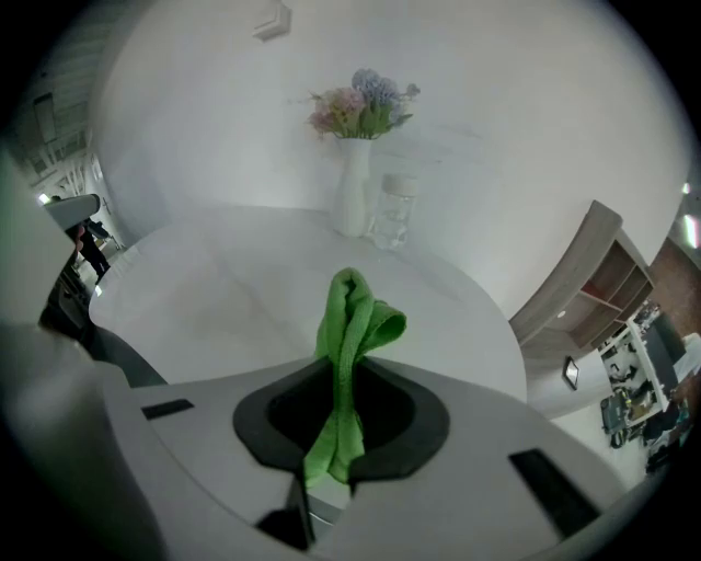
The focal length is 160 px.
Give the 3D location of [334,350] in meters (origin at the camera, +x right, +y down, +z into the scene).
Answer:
(-0.009, 0.046, 0.096)

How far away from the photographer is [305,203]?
490mm

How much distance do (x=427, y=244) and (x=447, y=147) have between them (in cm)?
27.6

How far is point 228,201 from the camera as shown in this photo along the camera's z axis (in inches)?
21.50

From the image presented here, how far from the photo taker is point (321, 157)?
391mm

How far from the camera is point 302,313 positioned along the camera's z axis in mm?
224

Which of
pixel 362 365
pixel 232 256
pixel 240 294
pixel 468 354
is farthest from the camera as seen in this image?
pixel 232 256

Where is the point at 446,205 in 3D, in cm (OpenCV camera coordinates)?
(26.5, -19.2, 39.0)

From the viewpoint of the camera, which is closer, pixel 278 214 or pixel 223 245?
pixel 223 245

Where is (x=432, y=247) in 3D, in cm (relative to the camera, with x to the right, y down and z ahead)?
(26.0, -9.0, 47.7)

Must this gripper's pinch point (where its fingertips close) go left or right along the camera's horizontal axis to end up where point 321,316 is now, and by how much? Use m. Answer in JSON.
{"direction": "left", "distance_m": 0.031}

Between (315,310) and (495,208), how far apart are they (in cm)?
52.4

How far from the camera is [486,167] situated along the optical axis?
29.4 centimetres

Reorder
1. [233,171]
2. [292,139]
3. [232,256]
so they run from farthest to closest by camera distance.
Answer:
[233,171] → [292,139] → [232,256]

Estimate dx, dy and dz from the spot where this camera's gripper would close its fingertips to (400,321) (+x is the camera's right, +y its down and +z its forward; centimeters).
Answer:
(4.3, -2.2, 0.2)

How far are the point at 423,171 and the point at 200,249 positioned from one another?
1.964 ft

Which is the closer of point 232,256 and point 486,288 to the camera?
point 232,256

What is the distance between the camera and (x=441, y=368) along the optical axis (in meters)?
0.172

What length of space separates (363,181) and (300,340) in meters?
0.305

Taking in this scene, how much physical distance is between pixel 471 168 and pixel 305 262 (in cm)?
45.8

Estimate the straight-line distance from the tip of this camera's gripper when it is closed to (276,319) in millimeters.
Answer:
142

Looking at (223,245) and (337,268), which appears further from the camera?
(223,245)

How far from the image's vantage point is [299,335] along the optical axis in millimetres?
199

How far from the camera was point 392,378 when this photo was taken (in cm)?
7.2

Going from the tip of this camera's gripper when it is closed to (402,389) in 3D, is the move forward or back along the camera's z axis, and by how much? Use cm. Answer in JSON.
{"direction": "back", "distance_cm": 4.4}

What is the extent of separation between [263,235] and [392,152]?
38.2 cm

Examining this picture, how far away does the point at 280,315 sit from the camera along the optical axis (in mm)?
220
